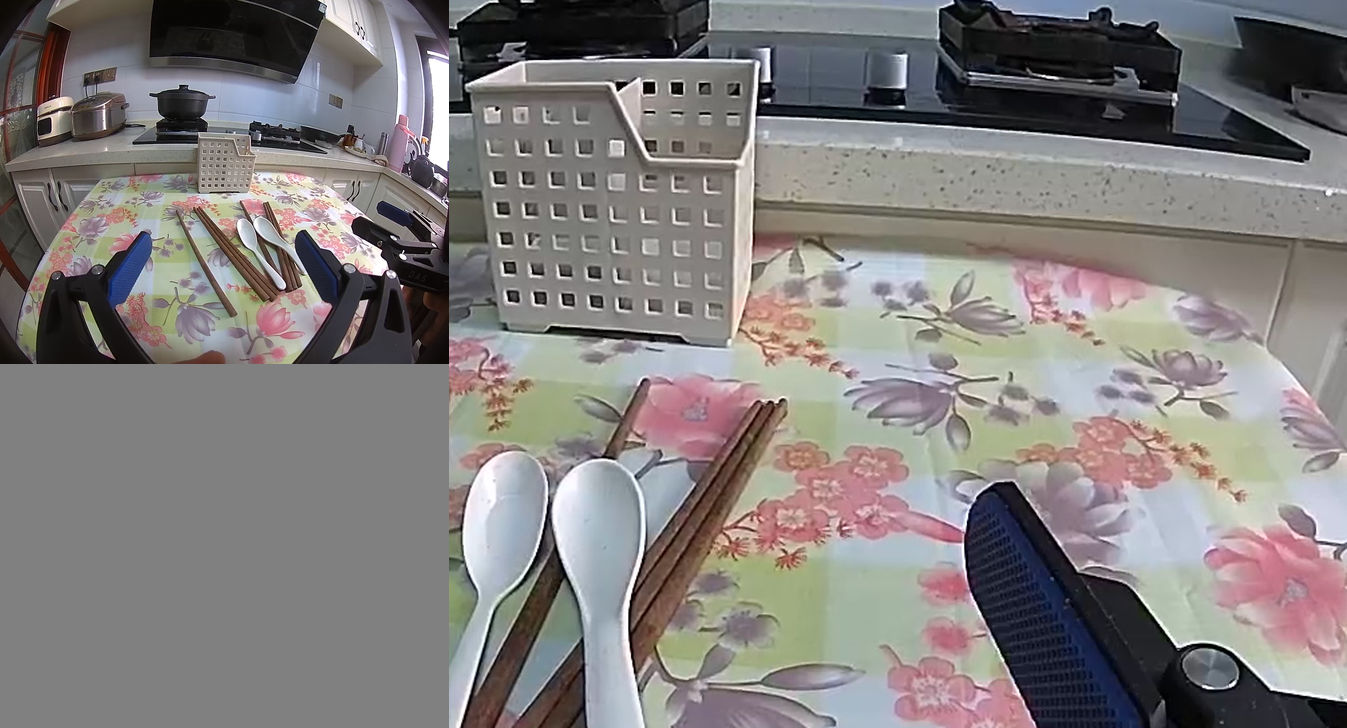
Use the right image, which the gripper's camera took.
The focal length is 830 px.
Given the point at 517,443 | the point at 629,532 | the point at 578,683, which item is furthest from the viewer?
the point at 517,443

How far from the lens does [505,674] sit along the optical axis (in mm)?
233

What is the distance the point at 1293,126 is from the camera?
2.404 ft

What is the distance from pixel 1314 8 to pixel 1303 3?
0.021 meters

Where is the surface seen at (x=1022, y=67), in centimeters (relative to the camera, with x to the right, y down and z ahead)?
(12.0, -25.7, 69.9)

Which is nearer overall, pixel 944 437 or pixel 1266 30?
pixel 944 437

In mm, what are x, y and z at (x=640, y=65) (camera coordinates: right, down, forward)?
(-147, -176, 444)

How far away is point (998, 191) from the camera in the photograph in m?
0.511

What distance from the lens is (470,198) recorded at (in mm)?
506

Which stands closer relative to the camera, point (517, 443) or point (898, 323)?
point (517, 443)

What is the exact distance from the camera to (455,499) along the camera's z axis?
308 mm

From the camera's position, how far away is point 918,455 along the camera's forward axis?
0.383 metres

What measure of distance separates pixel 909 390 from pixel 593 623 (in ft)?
0.738

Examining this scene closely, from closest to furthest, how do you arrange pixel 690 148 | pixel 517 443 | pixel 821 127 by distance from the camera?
1. pixel 517 443
2. pixel 690 148
3. pixel 821 127

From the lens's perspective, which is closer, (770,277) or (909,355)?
(909,355)

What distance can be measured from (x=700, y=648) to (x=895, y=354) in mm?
234

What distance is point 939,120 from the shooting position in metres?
0.565

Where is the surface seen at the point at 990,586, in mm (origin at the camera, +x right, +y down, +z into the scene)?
(15, 32, 117)

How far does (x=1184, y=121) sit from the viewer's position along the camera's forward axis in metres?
0.654

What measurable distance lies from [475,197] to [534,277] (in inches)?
5.41

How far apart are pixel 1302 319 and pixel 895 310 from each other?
1.130 ft

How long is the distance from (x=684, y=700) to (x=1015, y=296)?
0.363 metres

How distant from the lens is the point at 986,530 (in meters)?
0.120
